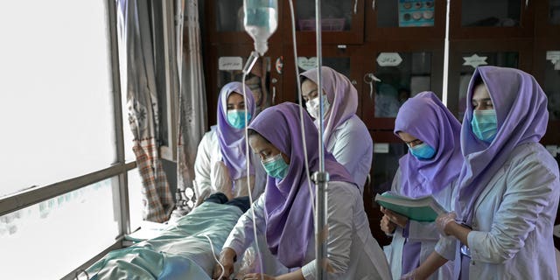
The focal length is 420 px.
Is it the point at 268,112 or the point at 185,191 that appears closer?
the point at 268,112

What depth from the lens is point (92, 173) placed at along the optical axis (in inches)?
101

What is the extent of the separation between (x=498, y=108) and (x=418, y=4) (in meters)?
1.77

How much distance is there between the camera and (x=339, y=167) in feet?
4.71

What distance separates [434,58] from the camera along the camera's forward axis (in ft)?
9.98

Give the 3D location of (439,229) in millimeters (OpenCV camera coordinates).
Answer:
(595, 334, 1571)

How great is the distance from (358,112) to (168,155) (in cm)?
141

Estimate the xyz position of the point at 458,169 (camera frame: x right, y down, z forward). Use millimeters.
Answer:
(750, 123, 1775)

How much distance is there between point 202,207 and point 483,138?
1.36 metres

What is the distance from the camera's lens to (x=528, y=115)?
1.48 m

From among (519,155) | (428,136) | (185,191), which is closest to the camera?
(519,155)

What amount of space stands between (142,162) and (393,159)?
184cm

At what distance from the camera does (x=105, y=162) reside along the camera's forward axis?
288 cm

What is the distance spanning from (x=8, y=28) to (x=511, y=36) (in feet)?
10.1

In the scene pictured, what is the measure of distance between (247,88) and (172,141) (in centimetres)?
72

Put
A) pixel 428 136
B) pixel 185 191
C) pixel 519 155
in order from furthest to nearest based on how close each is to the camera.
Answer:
pixel 185 191
pixel 428 136
pixel 519 155

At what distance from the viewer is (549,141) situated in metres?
3.00

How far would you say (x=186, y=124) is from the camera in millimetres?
3109

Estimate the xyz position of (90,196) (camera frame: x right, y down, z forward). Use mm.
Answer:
(-1227, 366, 2732)

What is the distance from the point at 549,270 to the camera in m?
1.46

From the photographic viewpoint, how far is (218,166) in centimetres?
255

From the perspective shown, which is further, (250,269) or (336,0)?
(336,0)

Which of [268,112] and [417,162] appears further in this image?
[417,162]
